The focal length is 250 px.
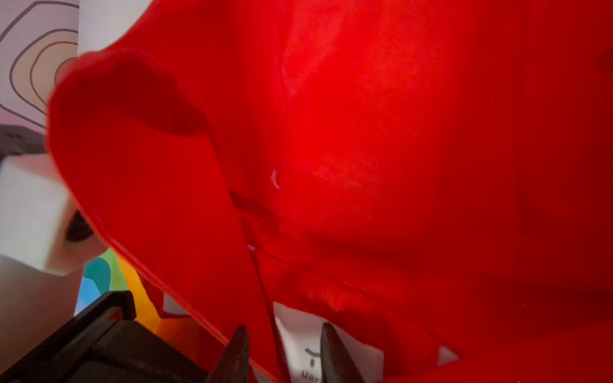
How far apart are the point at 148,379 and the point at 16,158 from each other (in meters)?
0.087

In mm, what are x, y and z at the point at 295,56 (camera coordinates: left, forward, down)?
(5, 97, -49)

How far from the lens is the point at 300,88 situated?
98 mm

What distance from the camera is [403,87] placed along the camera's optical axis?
0.272 feet

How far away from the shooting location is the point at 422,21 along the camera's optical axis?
78 mm

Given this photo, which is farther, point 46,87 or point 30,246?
point 46,87

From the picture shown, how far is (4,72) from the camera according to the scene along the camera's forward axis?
0.385 meters

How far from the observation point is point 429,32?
0.256ft

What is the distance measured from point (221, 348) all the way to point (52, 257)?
0.275ft

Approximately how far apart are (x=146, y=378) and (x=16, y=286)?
0.182ft

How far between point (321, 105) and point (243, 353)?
3.38 inches

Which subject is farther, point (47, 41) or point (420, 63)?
point (47, 41)

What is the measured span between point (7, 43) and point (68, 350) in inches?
22.72

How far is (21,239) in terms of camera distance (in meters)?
0.067

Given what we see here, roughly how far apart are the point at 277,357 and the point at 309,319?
2.4 cm

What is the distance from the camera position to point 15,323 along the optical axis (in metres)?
0.080

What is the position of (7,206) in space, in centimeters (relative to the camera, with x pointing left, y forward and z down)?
(8.9, 6.7, 0.4)

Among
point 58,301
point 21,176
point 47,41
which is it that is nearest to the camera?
point 21,176

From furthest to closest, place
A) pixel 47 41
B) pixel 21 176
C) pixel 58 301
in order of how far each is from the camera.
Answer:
pixel 47 41, pixel 58 301, pixel 21 176

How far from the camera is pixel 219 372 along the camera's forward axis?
0.222ft

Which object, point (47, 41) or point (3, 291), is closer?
point (3, 291)

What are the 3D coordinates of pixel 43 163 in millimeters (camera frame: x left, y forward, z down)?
(81, 70, -8)

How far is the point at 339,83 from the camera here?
0.092m
